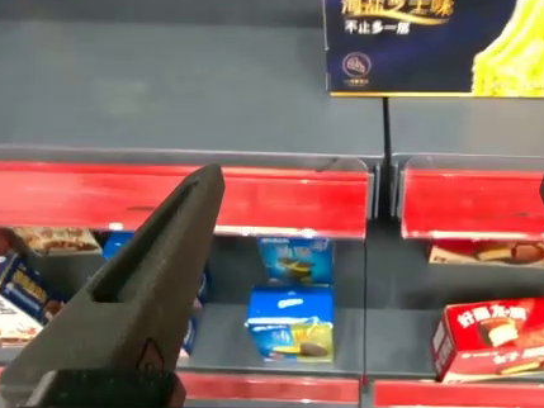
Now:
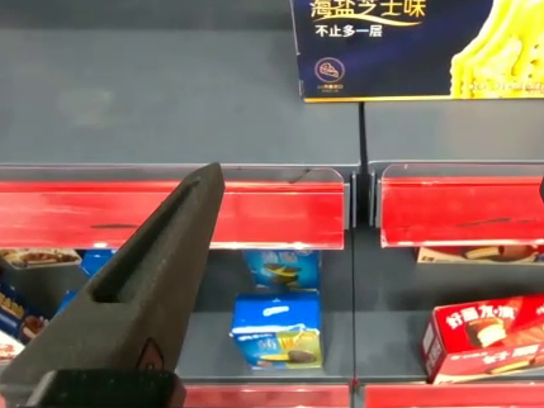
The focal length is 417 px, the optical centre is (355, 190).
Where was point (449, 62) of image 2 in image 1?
[472, 60]
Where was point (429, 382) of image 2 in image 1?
[438, 380]
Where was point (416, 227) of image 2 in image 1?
[438, 218]
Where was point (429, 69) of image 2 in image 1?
[453, 66]
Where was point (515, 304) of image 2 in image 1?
[527, 305]
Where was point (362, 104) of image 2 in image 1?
[386, 99]
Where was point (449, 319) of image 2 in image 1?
[461, 318]
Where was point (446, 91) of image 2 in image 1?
[468, 89]
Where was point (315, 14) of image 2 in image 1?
[345, 10]
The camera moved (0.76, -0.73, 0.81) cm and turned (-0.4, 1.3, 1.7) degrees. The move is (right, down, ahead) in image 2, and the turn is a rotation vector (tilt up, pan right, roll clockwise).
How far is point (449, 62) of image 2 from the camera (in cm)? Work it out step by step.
In image 1: (472, 60)
Lens distortion: small
With the camera's turn undone = (472, 60) rotated by (0.4, -1.3, -1.7) degrees = (458, 54)
Disparity in x = 458 - 449 = 9 px, too small to triangulate
Depth by eye ~ 23.7 cm
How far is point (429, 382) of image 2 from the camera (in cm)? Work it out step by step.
In image 1: (438, 380)
Lens distortion: small
With the camera's turn undone = (438, 380) rotated by (0.4, -1.3, -1.7) degrees = (433, 373)
Disparity in y = 373 - 382 = -9 px, too small to triangulate
Depth by eye ~ 53.3 cm
